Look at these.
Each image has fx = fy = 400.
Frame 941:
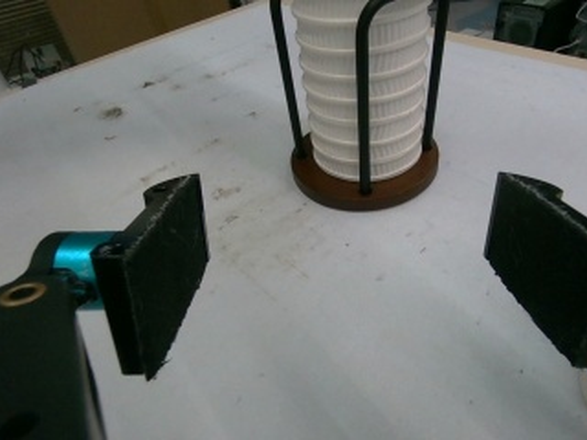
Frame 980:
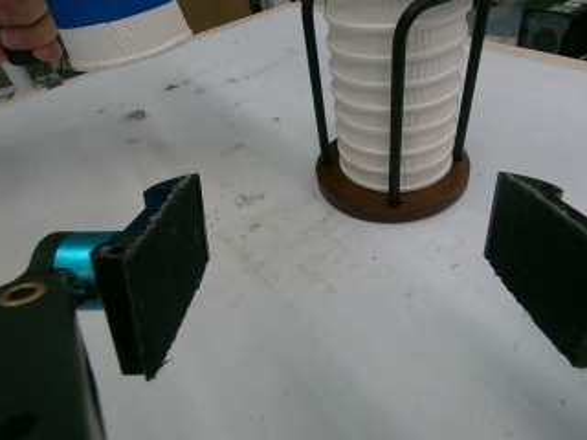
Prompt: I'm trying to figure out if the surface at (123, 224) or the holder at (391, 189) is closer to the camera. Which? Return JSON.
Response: {"answer": "holder at (391, 189)"}

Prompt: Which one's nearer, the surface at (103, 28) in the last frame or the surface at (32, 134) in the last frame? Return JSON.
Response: {"answer": "surface at (103, 28) in the last frame"}

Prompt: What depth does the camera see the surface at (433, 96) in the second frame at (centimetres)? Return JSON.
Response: {"answer_cm": 21.2}

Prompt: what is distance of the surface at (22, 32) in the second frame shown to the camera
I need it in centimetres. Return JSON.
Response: {"answer_cm": 29.0}

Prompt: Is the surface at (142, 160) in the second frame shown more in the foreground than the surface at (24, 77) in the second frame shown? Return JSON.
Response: {"answer": true}

